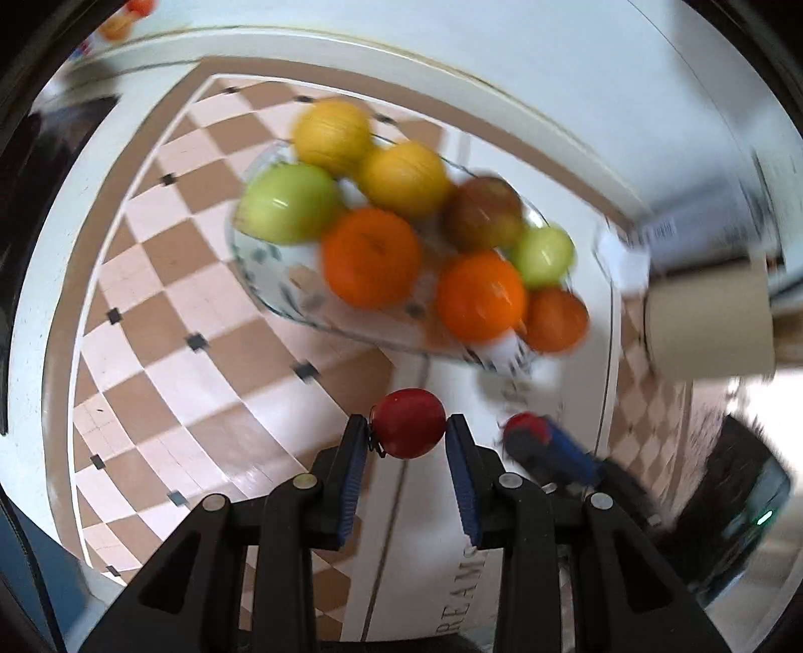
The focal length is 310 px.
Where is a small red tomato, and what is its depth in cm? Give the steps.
Pixel: (409, 423)
Opposite edges: (378, 439), (442, 405)
Span in pixels = √((442 − 378)² + (439 − 405)²) = 72 px
Real span ≈ 2.9 cm
Distance from the camera = focal length × real span / span in pixels = 310 × 2.9 / 72 = 12.5 cm
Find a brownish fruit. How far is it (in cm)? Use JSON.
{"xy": [482, 211], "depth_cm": 19.2}
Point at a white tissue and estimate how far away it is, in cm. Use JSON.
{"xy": [623, 256], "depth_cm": 31.4}
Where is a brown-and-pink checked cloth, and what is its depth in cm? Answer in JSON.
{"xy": [176, 322], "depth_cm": 17.8}
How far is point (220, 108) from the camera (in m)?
0.190
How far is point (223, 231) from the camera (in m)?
0.192
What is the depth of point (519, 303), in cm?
19.5
